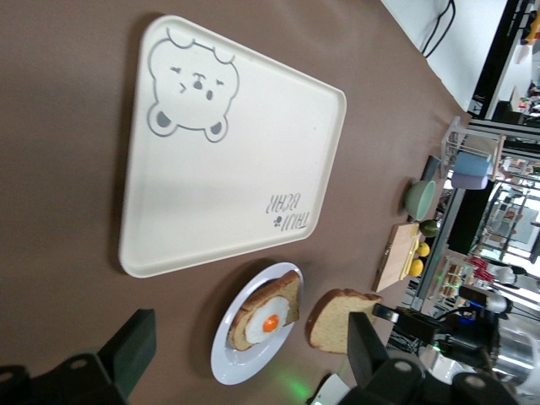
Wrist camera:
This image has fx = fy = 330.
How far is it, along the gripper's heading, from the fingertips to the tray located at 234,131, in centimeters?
25.2 cm
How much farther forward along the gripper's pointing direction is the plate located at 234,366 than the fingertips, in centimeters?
35.0 cm
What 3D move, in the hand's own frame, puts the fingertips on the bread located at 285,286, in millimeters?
31 mm to the right; 102 mm down; 368 mm forward
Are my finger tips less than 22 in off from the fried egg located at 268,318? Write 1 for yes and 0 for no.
1
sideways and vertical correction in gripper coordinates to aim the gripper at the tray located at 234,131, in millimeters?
37 mm to the left; 133 mm up
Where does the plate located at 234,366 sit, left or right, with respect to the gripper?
Left
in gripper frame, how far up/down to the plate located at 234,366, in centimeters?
23.2 cm down
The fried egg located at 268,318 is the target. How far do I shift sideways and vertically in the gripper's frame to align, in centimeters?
0.3 cm to the right; 15.2 cm down
